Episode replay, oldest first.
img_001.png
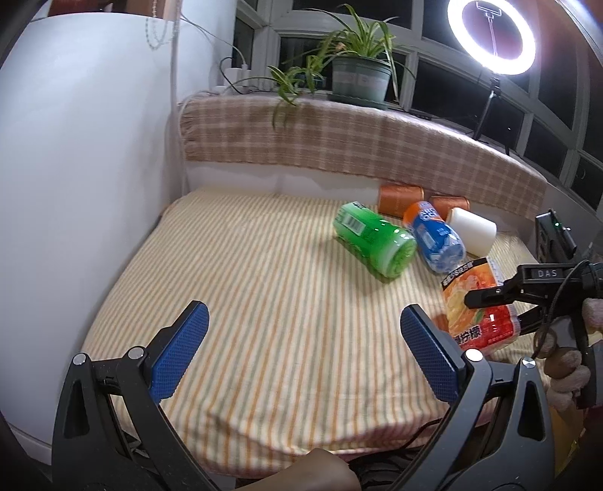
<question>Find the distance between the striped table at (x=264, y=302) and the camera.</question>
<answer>25.9 cm</answer>
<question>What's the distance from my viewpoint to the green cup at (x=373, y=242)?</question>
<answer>29.3 cm</answer>
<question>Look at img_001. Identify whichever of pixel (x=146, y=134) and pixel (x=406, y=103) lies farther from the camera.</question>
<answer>pixel (x=406, y=103)</answer>
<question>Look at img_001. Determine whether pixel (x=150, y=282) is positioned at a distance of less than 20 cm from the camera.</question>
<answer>no</answer>
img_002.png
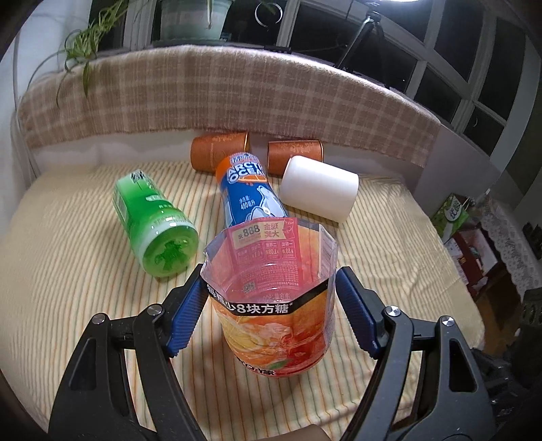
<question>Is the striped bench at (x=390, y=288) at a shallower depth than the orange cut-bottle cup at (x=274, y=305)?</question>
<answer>no</answer>
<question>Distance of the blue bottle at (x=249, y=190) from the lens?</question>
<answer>21.4 cm</answer>
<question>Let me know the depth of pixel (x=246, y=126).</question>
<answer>30.7 cm</answer>
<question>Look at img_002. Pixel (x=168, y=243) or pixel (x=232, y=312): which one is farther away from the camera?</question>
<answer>pixel (x=168, y=243)</answer>
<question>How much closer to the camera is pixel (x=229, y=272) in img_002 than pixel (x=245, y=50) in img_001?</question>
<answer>67.0 cm</answer>
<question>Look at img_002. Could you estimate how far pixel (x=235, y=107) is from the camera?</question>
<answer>28.0 cm</answer>
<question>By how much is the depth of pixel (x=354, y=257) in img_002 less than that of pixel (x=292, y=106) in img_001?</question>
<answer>10.9 cm</answer>
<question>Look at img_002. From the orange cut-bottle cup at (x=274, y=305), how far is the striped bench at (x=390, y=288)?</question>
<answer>22.2 cm</answer>
